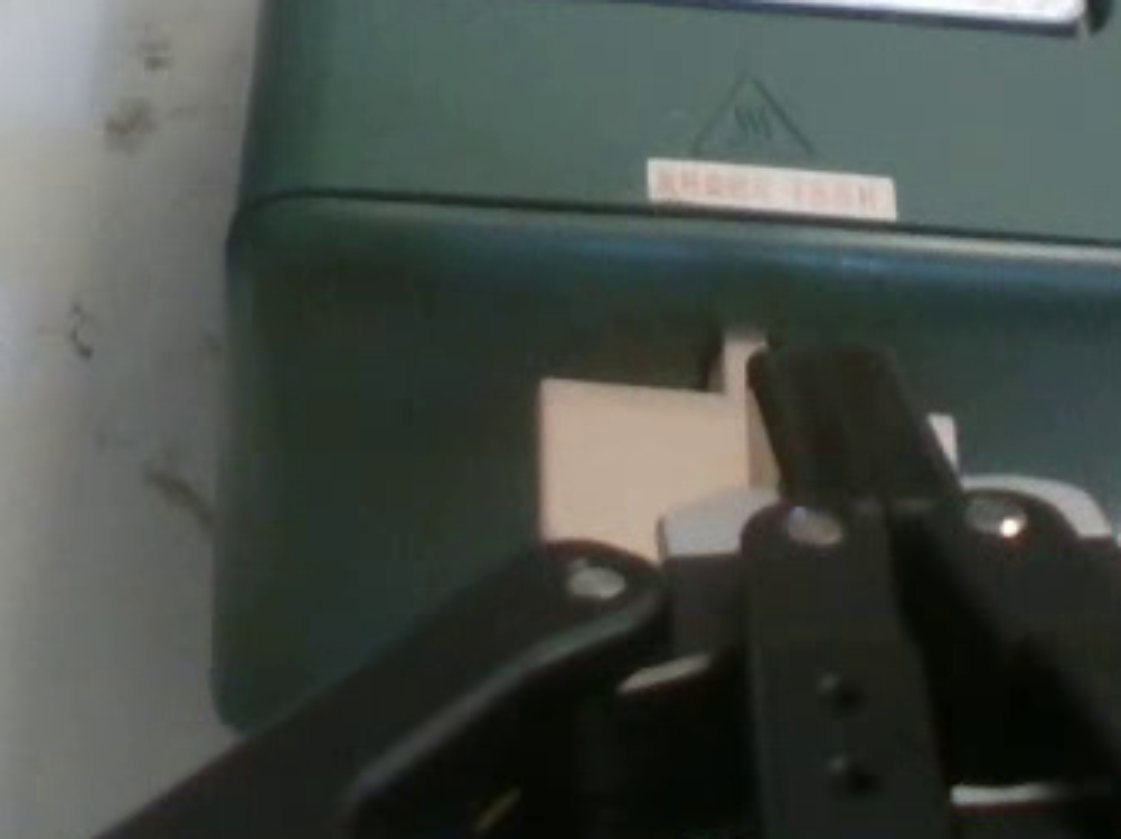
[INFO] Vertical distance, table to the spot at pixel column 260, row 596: 2.4 inches
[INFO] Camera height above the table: 13.6 inches
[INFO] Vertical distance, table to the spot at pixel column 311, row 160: 6.1 inches
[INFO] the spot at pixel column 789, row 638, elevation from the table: 9.2 inches
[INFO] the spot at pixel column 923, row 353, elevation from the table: 5.6 inches
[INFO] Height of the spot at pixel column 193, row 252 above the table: 0.0 inches
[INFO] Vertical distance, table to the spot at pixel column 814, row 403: 8.0 inches
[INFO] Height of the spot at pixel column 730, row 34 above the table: 6.2 inches
